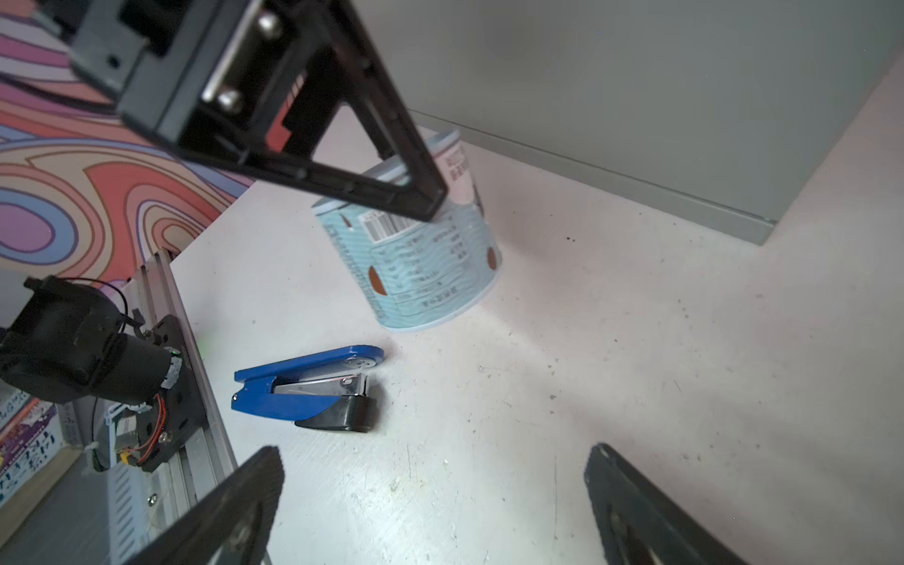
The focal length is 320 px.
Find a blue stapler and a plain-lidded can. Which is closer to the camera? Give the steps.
Blue stapler: at (312, 389), depth ≈ 27.0 cm
Plain-lidded can: at (425, 269), depth ≈ 12.9 cm
Depths: 12.9 < 27.0
Answer: plain-lidded can
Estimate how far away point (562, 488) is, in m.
0.194
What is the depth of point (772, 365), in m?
0.187
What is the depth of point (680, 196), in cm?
24.1
